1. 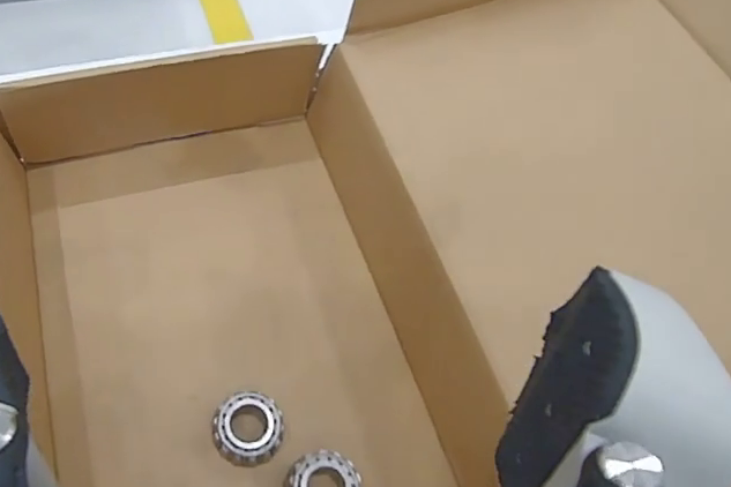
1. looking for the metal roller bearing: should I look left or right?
Left.
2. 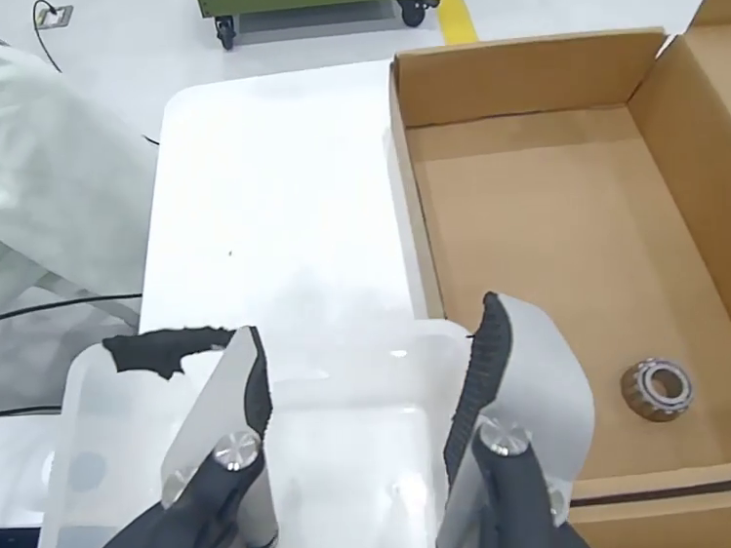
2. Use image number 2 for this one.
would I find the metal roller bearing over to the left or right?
Right.
